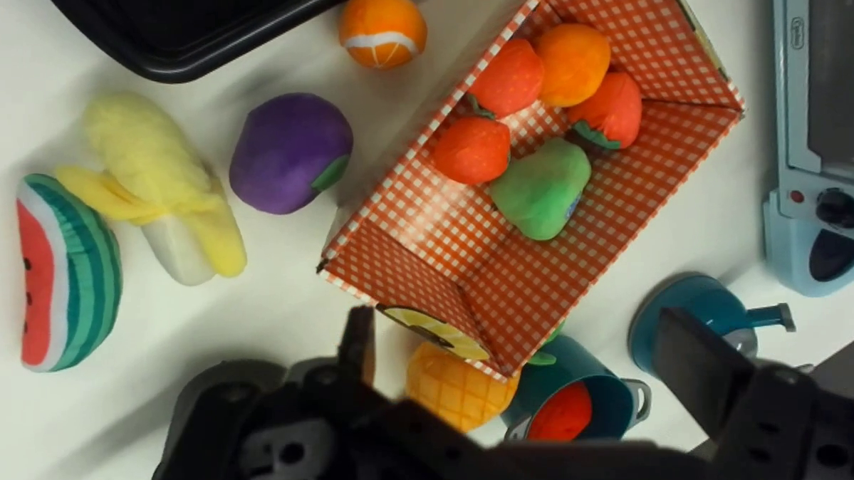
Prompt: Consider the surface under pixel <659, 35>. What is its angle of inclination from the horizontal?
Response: around 81 degrees

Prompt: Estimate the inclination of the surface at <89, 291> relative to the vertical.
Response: around 55 degrees

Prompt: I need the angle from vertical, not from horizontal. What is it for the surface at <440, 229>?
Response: around 87 degrees

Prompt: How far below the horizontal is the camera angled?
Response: around 59 degrees

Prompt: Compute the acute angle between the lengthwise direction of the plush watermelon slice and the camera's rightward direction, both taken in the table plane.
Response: around 76 degrees

